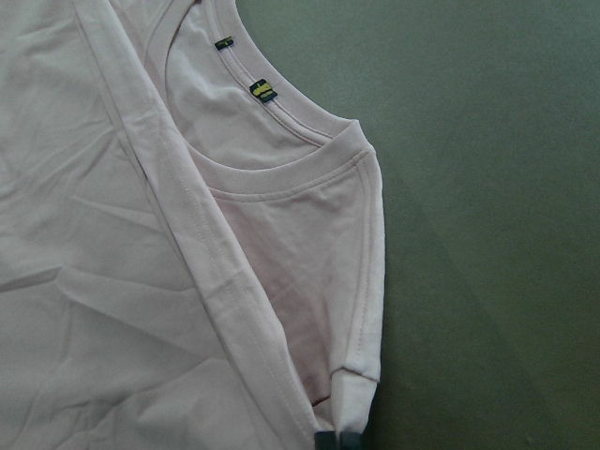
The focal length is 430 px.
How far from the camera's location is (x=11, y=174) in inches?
11.16

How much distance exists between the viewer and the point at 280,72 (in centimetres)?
28.1

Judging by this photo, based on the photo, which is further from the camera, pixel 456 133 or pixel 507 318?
pixel 456 133

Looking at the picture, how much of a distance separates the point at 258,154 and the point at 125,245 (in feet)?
0.313

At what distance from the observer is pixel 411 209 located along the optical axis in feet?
0.785

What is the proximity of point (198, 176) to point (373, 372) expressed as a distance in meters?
0.138

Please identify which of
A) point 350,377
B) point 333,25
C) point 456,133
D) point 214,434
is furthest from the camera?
point 333,25

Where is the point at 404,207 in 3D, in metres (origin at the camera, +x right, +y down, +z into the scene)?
(0.057, -0.009, 0.240)

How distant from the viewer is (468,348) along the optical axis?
0.697 feet

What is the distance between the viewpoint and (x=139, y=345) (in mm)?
235

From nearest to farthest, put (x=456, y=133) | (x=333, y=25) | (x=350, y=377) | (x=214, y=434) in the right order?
(x=350, y=377) < (x=214, y=434) < (x=456, y=133) < (x=333, y=25)

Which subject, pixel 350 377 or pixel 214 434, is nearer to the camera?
pixel 350 377

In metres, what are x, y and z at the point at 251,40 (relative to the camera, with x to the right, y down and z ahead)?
(-0.033, -0.123, 0.292)

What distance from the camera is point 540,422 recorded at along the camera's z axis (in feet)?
0.650

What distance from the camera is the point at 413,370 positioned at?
0.699 ft

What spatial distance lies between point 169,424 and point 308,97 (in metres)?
0.202

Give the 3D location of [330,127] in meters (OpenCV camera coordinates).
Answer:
(0.018, -0.058, 0.261)

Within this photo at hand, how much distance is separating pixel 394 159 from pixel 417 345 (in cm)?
10.3

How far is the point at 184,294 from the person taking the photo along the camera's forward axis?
0.241m

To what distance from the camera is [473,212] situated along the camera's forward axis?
0.767 feet

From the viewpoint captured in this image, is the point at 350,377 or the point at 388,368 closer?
the point at 350,377

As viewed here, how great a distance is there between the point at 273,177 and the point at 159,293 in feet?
0.303

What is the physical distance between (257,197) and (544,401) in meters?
0.178
